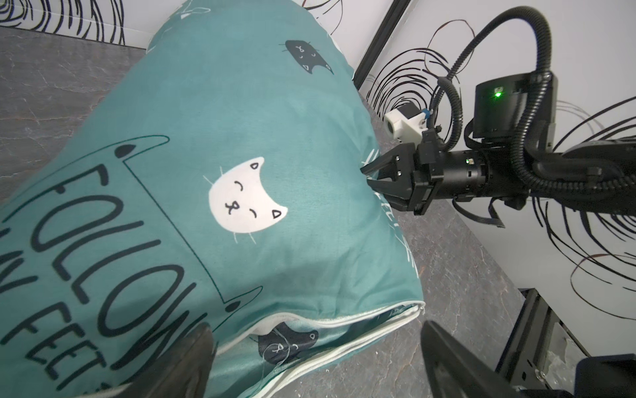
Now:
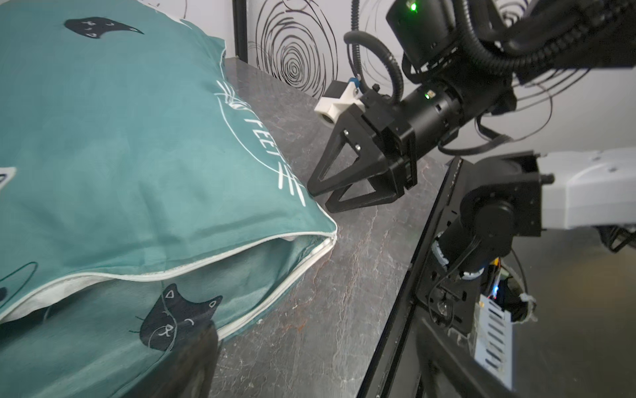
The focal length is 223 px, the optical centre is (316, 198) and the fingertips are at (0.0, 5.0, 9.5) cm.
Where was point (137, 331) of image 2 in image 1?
[257, 341]
